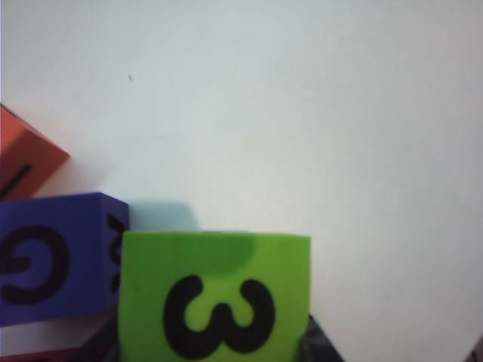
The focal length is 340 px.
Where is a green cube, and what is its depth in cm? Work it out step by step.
Location: (213, 297)
Opposite edges: (120, 296), (309, 296)
Size in the image = 309 - 120 = 189 px
Real size ~ 5.0 cm
Distance = focal length * real size / size in the image = 340 * 5.0 / 189 = 9.0 cm
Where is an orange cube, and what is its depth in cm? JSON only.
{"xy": [31, 157], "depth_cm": 16.7}
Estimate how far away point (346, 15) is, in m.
0.24
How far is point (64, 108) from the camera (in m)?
0.20
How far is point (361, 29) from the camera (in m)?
0.24
